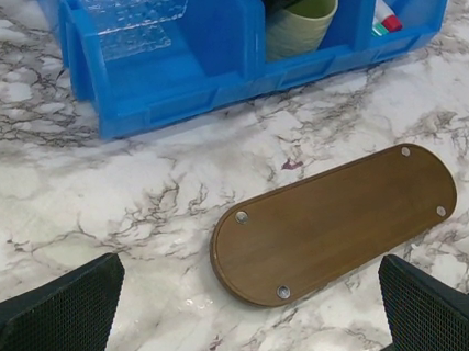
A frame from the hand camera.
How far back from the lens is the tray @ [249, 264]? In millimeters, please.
about 375 millimeters
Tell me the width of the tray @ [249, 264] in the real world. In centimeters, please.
about 10.0 centimeters
